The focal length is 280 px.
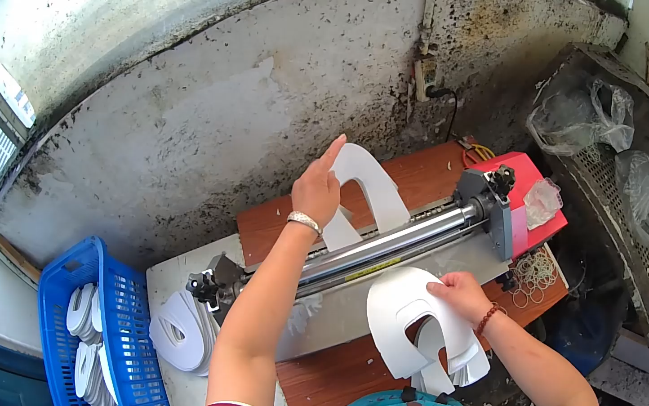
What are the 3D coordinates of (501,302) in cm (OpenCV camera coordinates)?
(44.6, 25.4, 56.4)

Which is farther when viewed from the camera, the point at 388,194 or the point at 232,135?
the point at 232,135

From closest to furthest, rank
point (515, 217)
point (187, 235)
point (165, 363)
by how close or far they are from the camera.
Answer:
point (515, 217)
point (165, 363)
point (187, 235)

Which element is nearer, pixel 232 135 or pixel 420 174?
pixel 232 135

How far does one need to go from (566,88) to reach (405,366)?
3.339ft

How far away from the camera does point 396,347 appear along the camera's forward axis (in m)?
0.404

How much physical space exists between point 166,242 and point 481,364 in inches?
43.58

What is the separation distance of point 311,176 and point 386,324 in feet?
0.869

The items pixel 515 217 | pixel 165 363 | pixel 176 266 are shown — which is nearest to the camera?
pixel 515 217

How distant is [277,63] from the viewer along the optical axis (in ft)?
1.838

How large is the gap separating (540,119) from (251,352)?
39.04 inches

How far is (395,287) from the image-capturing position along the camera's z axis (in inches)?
17.28

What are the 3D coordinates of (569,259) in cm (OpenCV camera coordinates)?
(117.1, 26.4, 91.5)

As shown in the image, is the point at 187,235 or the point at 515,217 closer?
the point at 515,217

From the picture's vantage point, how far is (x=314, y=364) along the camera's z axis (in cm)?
57.0

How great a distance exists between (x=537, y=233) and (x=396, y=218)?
0.312m

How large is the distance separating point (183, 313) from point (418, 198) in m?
0.736

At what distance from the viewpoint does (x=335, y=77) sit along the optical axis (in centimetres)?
64.3

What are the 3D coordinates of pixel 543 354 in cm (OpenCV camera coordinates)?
(28.8, 20.4, 23.8)

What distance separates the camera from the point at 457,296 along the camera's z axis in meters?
0.359

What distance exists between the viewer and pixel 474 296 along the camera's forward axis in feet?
1.123

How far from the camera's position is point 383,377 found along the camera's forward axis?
53.5cm

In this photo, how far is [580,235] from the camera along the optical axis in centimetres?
94.2
